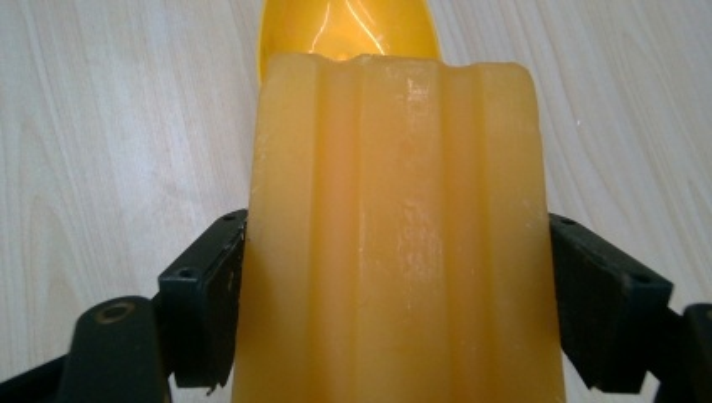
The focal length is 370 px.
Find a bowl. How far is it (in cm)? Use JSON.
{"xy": [346, 29], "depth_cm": 20.5}
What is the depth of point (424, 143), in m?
0.08
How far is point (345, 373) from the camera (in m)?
0.07
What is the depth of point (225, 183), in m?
0.20
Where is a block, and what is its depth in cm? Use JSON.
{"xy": [395, 234], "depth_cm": 7.8}
